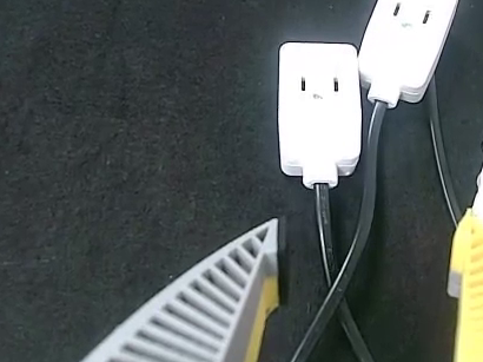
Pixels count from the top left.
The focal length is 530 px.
If this image were projected onto a thin translucent screen, which side of the pronged socket block at <410, 27> would the plain socket at <321, 109> seem to be on, left or right, to someone standing behind the screen? -> Right
If a scanner read the photo column by column starting from the right, which would it reach first: the pronged socket block at <410, 27> or the plain socket at <321, 109>? -> The pronged socket block
Looking from the bottom of the picture upward, is the plain socket at <321, 109> seen later than the pronged socket block at <410, 27>? -> No
